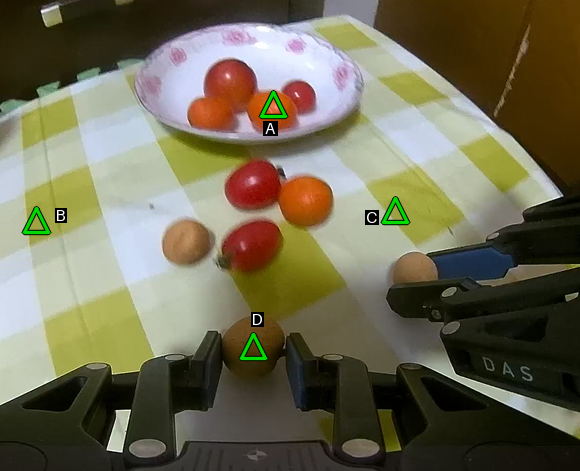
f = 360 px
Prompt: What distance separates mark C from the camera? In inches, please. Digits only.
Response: 9.5

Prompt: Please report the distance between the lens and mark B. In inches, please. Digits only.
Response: 8.1

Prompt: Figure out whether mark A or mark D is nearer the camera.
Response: mark D

